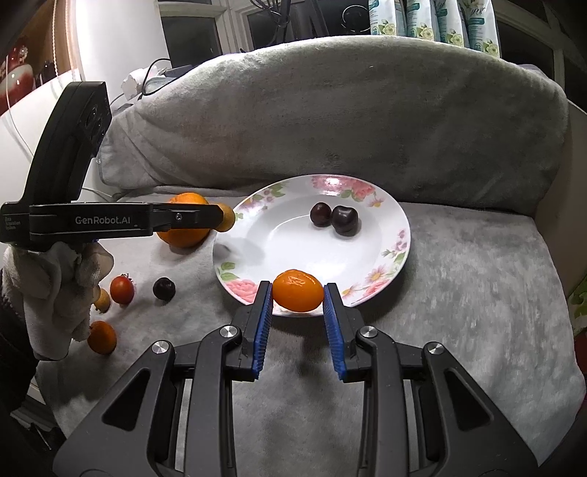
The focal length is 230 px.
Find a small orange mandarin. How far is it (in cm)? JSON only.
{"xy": [297, 296], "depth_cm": 11.4}
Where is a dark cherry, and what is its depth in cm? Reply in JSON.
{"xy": [164, 288], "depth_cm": 19.4}
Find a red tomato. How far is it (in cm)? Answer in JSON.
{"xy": [122, 290], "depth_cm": 19.5}
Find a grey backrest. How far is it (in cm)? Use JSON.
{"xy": [330, 121], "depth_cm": 21.6}
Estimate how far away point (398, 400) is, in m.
0.04
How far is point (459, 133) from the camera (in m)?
0.17
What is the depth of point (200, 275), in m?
0.22
